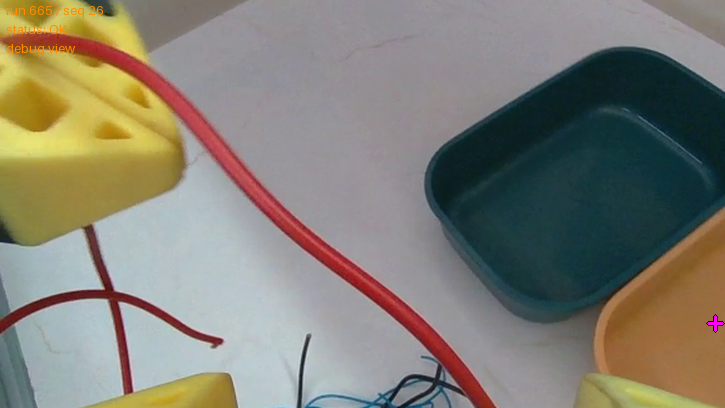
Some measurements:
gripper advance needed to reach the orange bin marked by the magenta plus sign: 217 mm.
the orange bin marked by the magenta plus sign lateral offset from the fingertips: 226 mm to the right.
